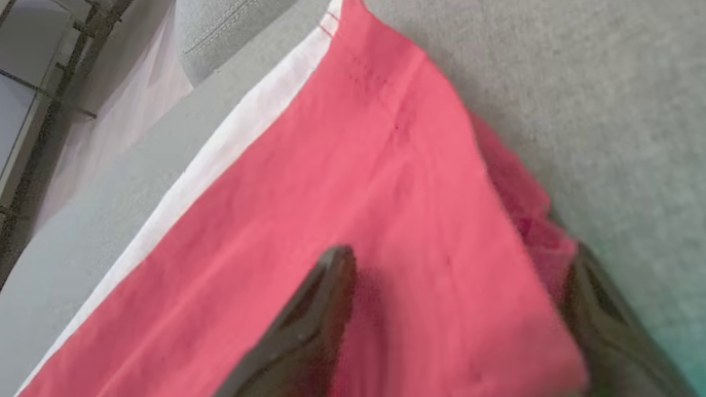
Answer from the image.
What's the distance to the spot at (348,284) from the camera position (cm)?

10.3cm

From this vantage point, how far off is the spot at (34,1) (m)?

2.581m

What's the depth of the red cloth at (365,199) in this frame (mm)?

123mm

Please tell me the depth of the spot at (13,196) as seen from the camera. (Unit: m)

2.449m

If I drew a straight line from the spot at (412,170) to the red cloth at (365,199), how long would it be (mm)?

15mm

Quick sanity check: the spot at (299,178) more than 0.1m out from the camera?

yes

